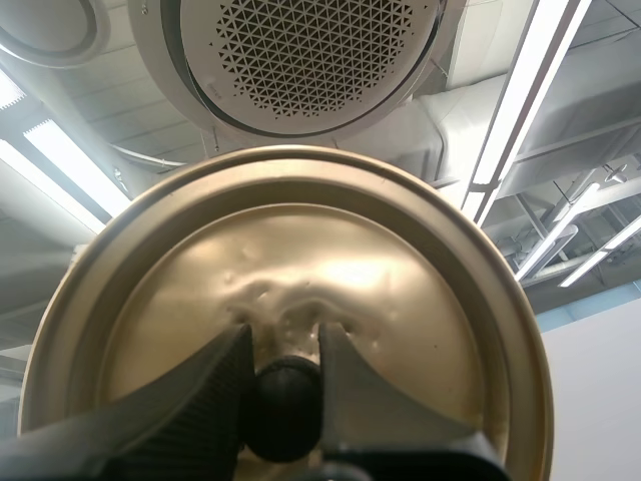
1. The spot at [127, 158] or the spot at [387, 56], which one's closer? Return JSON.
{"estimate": "spot at [387, 56]"}
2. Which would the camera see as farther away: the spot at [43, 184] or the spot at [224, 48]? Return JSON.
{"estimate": "spot at [43, 184]"}
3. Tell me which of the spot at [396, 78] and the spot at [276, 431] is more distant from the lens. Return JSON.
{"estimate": "spot at [396, 78]"}
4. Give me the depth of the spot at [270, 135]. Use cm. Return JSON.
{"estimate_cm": 131}
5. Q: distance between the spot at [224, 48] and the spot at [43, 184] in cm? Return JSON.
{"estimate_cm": 83}
